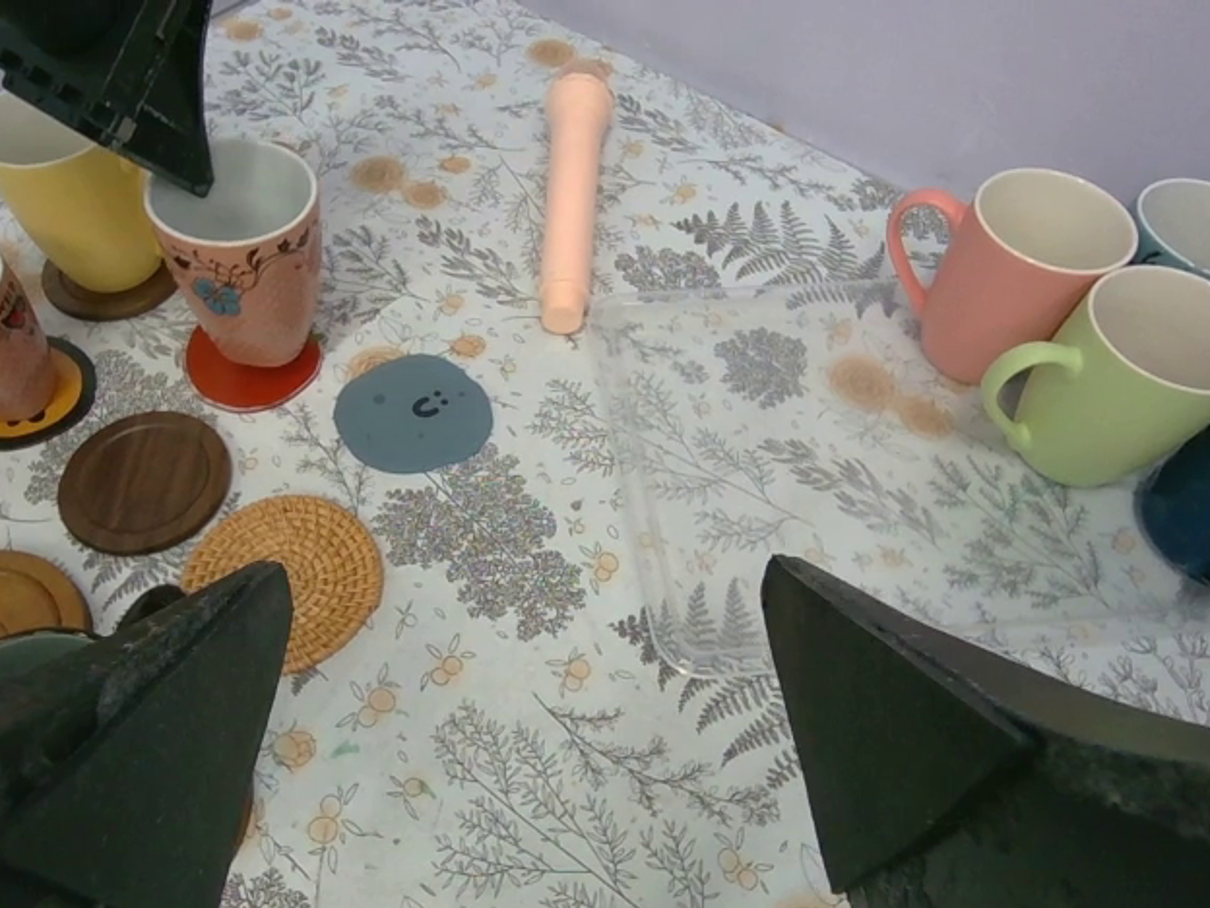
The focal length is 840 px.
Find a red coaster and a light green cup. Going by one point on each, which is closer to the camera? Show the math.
Red coaster: at (245, 389), depth ≈ 48.7 cm
Light green cup: at (1117, 389), depth ≈ 39.2 cm
Comparison: 39.2 < 48.7
Answer: light green cup
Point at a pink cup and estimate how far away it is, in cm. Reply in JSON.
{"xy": [1044, 237], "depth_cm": 47.1}
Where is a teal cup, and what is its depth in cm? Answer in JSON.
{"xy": [1209, 233], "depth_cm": 45.0}
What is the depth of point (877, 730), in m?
0.10
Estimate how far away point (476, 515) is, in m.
0.45
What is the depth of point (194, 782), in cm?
10.8
